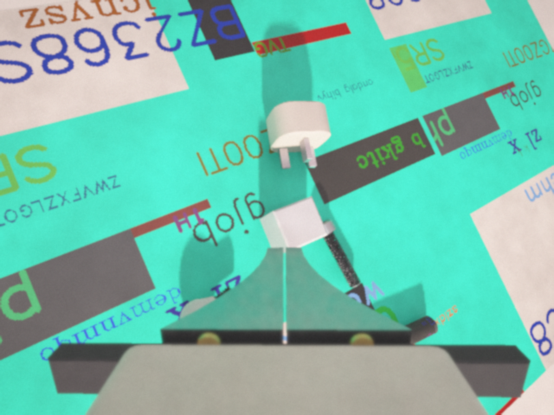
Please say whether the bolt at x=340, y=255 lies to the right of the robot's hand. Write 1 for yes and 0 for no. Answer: 1
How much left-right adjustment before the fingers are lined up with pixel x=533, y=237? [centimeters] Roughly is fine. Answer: 25 cm to the right
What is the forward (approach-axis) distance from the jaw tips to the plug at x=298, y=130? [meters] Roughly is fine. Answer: about 0.10 m
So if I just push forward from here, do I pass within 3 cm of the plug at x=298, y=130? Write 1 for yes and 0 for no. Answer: 0
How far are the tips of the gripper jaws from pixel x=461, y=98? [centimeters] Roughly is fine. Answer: about 30 cm
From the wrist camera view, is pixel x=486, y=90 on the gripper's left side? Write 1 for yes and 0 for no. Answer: 0
